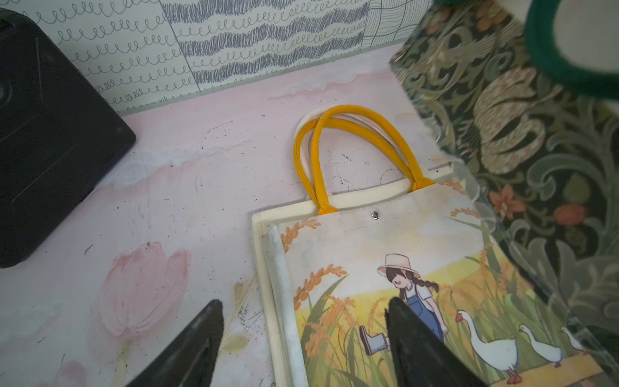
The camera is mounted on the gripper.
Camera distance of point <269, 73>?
51.6 centimetres
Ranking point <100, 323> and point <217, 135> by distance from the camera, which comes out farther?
point <217, 135>
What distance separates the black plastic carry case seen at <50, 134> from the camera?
27.6 centimetres
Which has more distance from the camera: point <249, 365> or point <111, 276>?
point <111, 276>
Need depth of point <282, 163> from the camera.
36.9 centimetres
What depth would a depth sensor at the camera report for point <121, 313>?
26.4 centimetres
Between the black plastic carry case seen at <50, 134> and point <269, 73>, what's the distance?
38.9 centimetres
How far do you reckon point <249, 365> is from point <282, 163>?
25.8 centimetres
